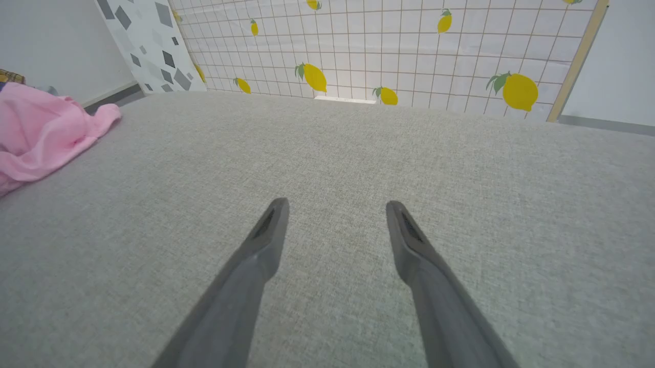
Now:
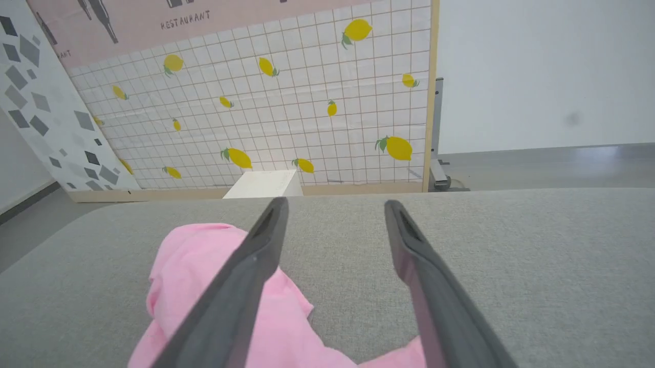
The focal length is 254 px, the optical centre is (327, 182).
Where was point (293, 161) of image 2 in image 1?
[375, 90]
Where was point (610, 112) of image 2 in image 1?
out of view
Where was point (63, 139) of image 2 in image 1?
[144, 35]
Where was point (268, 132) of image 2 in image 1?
[354, 48]
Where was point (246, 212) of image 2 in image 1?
[339, 111]
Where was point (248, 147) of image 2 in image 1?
[327, 65]
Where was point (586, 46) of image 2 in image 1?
out of view
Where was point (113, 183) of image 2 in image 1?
[186, 89]
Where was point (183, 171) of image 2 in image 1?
[254, 85]
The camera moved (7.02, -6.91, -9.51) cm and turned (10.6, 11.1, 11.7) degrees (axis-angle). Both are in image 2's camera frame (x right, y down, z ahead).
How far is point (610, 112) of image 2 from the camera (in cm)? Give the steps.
Same point in image 1: out of view, so can't triangulate
Estimated depth ~ 80.3 cm
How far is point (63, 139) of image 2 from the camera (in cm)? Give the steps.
Same point in image 1: (144, 35)
Lens distortion: too large to triangulate
Estimated depth ~ 107.2 cm
